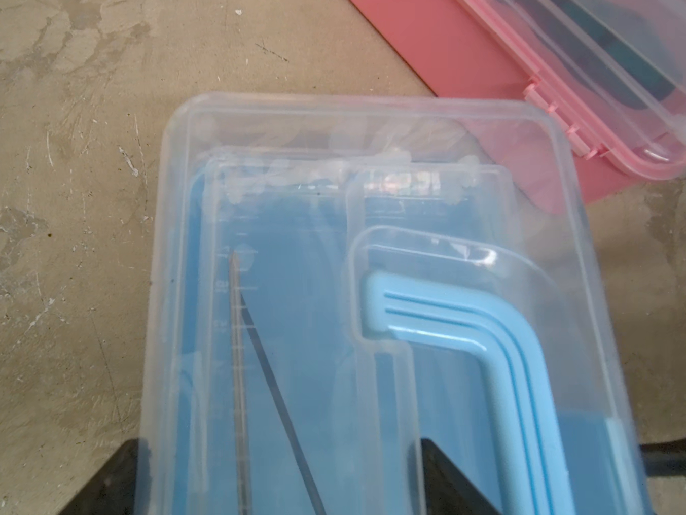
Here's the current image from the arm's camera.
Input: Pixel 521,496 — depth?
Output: About 103mm.
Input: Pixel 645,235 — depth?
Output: About 298mm.
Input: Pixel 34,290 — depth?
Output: About 186mm.
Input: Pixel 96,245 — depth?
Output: About 203mm.
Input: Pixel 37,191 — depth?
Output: About 203mm.
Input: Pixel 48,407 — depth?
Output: About 172mm.
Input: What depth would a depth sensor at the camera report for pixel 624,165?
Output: About 215mm.
